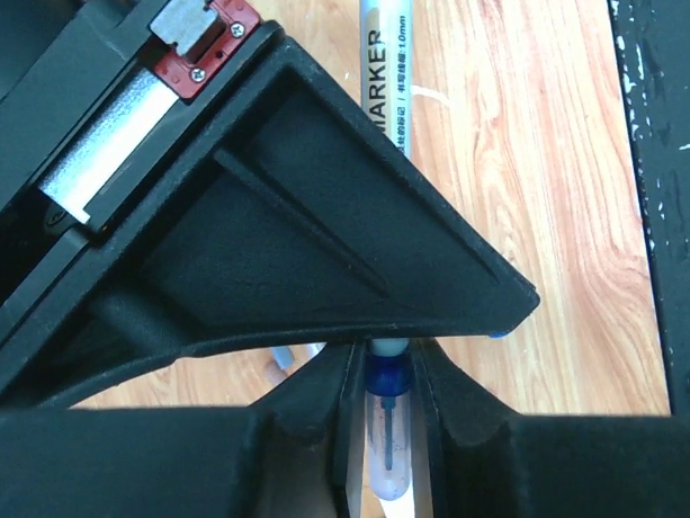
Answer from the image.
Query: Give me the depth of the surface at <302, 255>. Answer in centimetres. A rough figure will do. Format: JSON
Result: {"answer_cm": 11}
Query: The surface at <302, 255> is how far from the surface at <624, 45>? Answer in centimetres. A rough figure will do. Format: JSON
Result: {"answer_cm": 26}
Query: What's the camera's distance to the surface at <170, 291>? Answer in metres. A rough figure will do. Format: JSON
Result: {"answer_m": 0.11}
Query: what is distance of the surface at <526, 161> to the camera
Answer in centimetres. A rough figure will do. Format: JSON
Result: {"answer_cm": 29}
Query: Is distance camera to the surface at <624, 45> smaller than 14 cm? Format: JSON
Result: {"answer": false}
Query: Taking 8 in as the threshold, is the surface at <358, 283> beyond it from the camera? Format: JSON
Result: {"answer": false}
